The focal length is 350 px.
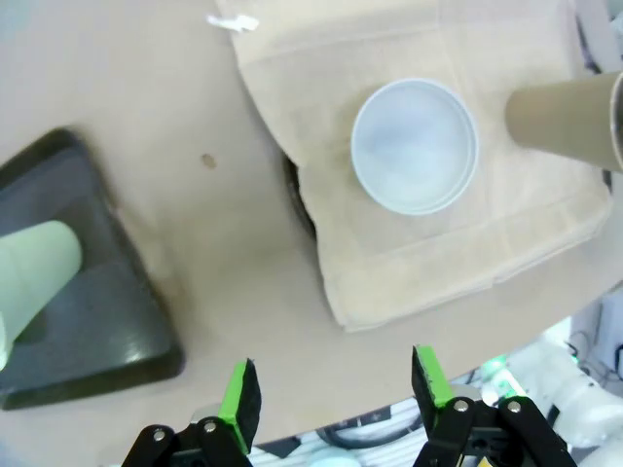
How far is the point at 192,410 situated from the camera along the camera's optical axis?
0.399 meters

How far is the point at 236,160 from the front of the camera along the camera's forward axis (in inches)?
12.79

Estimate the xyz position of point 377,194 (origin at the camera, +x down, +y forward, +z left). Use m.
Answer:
(-0.041, 0.305, -0.063)

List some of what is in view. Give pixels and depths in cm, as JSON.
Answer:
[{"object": "white bowl", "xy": [414, 146], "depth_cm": 30.4}]

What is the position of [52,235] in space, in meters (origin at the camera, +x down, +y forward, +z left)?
(-0.005, 0.268, 0.235)

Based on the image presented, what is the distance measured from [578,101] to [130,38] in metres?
0.392

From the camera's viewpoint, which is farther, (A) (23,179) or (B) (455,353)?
(B) (455,353)

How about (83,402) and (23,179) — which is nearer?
(23,179)

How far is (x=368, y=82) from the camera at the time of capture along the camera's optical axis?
302 millimetres

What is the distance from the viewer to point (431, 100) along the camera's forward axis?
11.27 inches

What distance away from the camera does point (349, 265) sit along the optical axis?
339 mm

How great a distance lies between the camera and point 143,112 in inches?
11.47

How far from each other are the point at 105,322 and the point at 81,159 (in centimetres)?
17.6

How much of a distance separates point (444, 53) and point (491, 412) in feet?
1.059

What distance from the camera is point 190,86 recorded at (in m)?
0.294

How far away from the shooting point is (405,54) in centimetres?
29.7

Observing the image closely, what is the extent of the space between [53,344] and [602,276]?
0.748 meters
